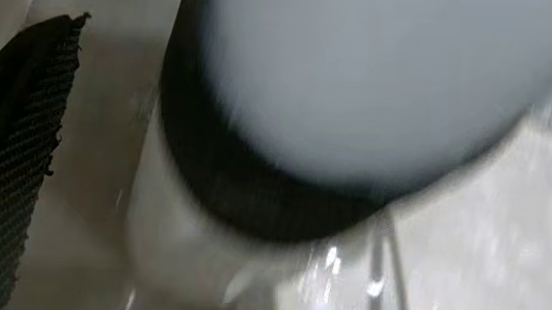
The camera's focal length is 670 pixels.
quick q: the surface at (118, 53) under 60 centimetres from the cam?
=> yes
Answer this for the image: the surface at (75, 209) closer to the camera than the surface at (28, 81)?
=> no
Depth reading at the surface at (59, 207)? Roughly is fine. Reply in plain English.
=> Around 27 centimetres.
